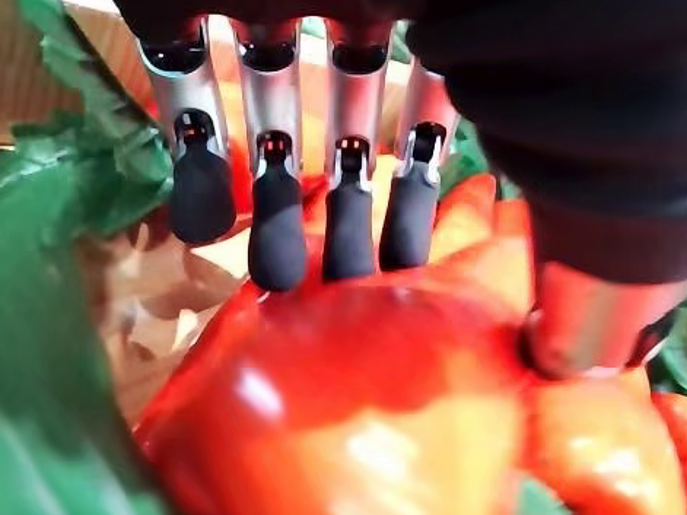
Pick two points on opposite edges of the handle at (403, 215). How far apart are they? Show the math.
True size ~ 1.4 cm
Edge pixels: (387, 213), (433, 221)
Size in the image = sqrt((433 - 387)**2 + (221 - 213)**2) = 47 px
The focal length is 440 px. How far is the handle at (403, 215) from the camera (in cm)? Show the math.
Depth = focal length * true size / size in the image = 440 * 1.4 / 47 = 13.1 cm
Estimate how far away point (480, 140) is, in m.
0.06
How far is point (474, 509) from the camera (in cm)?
7.9
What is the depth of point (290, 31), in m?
0.09
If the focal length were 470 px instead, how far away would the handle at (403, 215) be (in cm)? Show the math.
Depth = focal length * true size / size in the image = 470 * 1.4 / 47 = 14.0 cm
